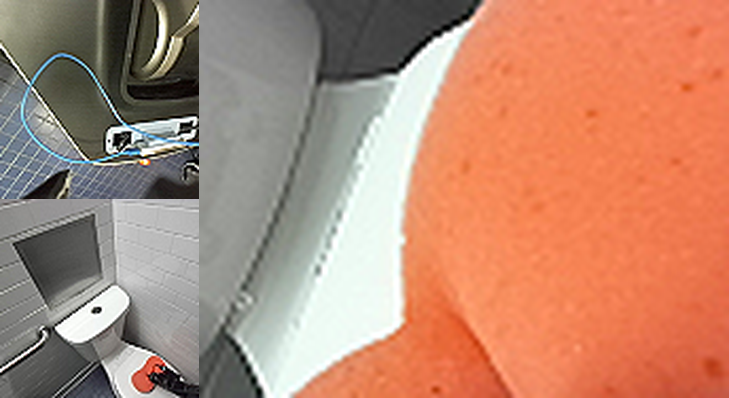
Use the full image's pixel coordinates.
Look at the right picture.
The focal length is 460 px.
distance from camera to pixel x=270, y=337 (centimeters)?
34.1 cm
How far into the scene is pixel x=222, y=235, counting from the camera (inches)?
13.3 in
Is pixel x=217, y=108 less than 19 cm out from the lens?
No
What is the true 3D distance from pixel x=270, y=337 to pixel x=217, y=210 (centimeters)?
9.8 cm
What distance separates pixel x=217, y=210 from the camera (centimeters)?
33.1 cm
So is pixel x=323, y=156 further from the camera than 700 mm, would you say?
No
